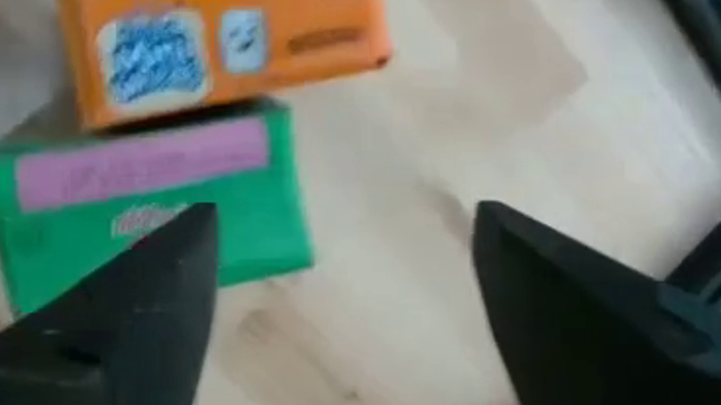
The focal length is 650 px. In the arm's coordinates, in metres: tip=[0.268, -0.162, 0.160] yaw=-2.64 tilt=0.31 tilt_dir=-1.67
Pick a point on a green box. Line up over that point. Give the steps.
Green box: pixel (75, 193)
Going straight down, the gripper lands at: (308, 185)
Gap right in the image ~ -0.053 m
Gap up in the image ~ 0.001 m
Image right, in the arm's axes = (cos(yaw), sin(yaw)) = (cos(-2.64), sin(-2.64)) = (-0.877, -0.481)
Image up, in the arm's axes = (-sin(yaw), cos(yaw)) = (0.481, -0.877)
Move = gap right * image right + gap up * image up = -0.053 * (-0.877, -0.481) + 0.001 * (0.481, -0.877) = (0.047, 0.025) m
Target = tip + move = (0.268, -0.162) + (0.047, 0.025) = (0.315, -0.137) m
Distance to move = sqrt(0.047**2 + 0.025**2) = 0.053 m
Lined up to begin with (within 0.02 m)? 0.053 >= 0.02, so no
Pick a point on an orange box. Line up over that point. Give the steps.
Orange box: pixel (219, 12)
Going straight down, the gripper lands at: (308, 185)
Gap right in the image ~ -0.021 m
Gap up in the image ~ 0.040 m
Image right, in the arm's axes = (cos(yaw), sin(yaw)) = (cos(-2.64), sin(-2.64)) = (-0.877, -0.481)
Image up, in the arm's axes = (-sin(yaw), cos(yaw)) = (0.481, -0.877)
Move = gap right * image right + gap up * image up = -0.021 * (-0.877, -0.481) + 0.040 * (0.481, -0.877) = (0.038, -0.025) m
Target = tip + move = (0.268, -0.162) + (0.038, -0.025) = (0.306, -0.187) m
Distance to move = sqrt(0.038**2 + (-0.025)**2) = 0.045 m
Lined up to begin with (within 0.02 m)? 0.045 >= 0.02, so no
